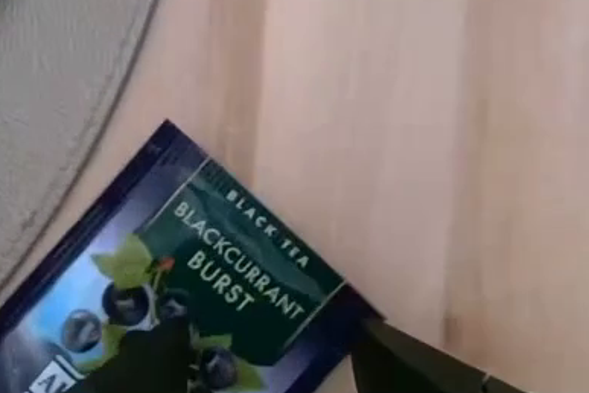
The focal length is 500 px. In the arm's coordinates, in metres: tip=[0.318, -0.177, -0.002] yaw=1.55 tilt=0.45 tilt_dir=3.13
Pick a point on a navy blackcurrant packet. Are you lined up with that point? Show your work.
Navy blackcurrant packet: pixel (221, 290)
Going straight down, the gripper lands at: (273, 341)
Gap right in the image ≈ -0.011 m
Gap up in the image ≈ 0.012 m
Image right, in the arm's axes = (cos(yaw), sin(yaw)) = (cos(1.55), sin(1.55)) = (0.021, 1.000)
Image up, in the arm's axes = (-sin(yaw), cos(yaw)) = (-1.000, 0.021)
Move = gap right × image right + gap up × image up = -0.011 × (0.021, 1.000) + 0.012 × (-1.000, 0.021) = (-0.012, -0.011) m
Target = tip + move = (0.318, -0.177) + (-0.012, -0.011) = (0.306, -0.188) m
Distance to move = √((-0.012)² + (-0.011)²) = 0.016 m
Lined up (within 0.02 m)? 0.016 < 0.02, so yes
